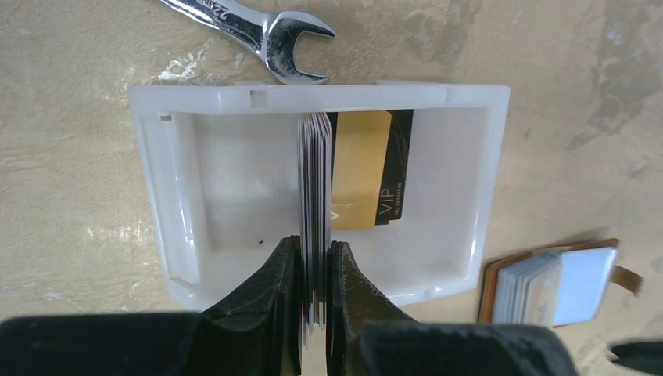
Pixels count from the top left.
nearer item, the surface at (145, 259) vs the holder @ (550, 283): the surface at (145, 259)
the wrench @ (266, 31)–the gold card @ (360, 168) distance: 10 centimetres
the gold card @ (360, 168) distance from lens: 23 centimetres
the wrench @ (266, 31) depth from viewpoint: 19 centimetres
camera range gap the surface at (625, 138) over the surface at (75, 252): 12 centimetres
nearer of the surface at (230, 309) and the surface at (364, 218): the surface at (230, 309)
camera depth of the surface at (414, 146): 24 centimetres
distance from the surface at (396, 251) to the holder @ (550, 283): 18 centimetres
